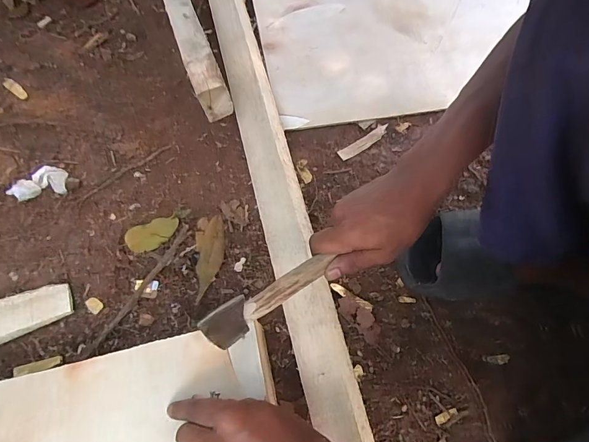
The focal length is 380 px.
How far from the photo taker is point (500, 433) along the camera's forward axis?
0.40m

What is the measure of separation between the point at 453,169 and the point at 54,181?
547 mm

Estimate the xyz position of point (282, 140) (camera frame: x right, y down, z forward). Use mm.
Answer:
(-17, -117, 545)

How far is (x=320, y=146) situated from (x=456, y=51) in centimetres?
31.5

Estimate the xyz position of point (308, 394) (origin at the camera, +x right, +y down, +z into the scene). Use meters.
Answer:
(0.015, 0.191, 0.414)

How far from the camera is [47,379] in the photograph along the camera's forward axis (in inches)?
15.32

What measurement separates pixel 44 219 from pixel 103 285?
0.14 metres

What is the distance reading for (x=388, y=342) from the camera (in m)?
0.45

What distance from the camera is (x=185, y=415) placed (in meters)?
0.35

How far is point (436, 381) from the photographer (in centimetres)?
43.4

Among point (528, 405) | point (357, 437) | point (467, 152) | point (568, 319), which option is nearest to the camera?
point (467, 152)

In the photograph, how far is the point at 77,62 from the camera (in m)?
0.69

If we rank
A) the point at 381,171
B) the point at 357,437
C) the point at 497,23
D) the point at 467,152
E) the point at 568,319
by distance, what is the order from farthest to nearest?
the point at 497,23 > the point at 381,171 > the point at 568,319 > the point at 357,437 > the point at 467,152

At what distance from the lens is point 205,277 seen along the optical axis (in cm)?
49.0

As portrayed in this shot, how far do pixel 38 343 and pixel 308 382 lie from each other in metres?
0.33

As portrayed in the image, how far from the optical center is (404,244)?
34.5 cm

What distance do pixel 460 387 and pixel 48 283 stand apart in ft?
1.74

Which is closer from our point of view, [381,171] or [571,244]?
[571,244]

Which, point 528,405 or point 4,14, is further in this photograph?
point 4,14

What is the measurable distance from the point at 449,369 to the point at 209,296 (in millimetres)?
303

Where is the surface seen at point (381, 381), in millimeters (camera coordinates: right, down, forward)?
(102, 186, 434)

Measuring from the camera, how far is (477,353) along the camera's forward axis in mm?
447

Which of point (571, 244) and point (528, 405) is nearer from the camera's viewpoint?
point (571, 244)
